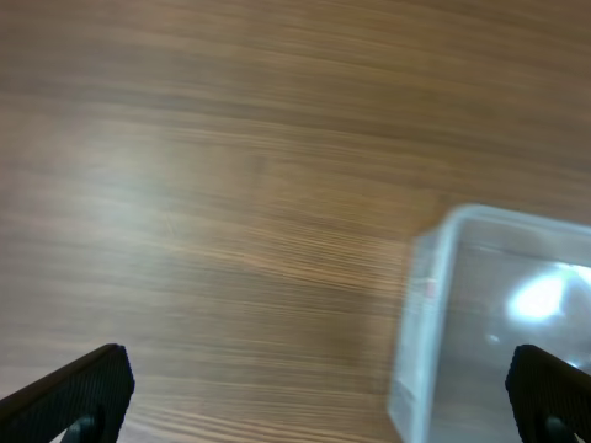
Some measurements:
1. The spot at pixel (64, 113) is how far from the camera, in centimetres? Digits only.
36.0
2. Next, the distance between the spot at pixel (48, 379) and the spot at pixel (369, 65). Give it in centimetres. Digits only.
36.7
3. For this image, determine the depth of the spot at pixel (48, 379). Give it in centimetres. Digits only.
7.7
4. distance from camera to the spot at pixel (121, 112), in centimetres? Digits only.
36.2
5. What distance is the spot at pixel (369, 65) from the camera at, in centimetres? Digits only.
37.6
